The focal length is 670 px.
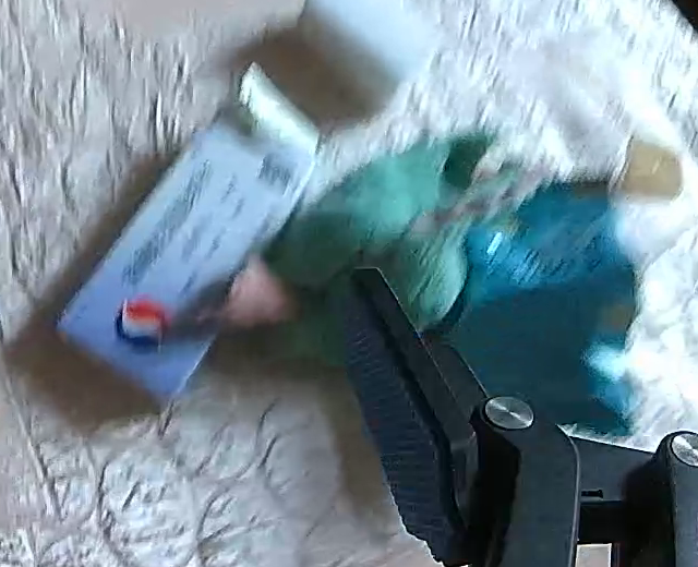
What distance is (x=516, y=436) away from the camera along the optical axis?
0.08 meters

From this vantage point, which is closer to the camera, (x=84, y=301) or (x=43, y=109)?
(x=84, y=301)

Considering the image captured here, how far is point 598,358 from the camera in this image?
212 millimetres

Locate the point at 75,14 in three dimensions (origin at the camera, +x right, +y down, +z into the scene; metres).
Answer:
(-0.119, -0.118, 0.263)

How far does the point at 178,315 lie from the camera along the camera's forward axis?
0.21m

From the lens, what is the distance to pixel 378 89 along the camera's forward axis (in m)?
0.29

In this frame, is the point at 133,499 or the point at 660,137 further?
the point at 660,137

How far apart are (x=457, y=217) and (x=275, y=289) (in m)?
0.06

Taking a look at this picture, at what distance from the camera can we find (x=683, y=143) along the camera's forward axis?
366mm

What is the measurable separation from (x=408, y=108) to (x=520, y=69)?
0.08m

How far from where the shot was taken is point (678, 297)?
0.31m

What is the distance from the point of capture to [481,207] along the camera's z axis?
22.8 centimetres

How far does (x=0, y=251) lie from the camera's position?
0.21m

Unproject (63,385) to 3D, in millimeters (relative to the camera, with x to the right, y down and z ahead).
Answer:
(-91, 37, 208)

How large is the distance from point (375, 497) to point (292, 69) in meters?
0.18

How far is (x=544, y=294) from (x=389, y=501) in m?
0.09

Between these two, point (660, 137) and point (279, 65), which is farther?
point (660, 137)
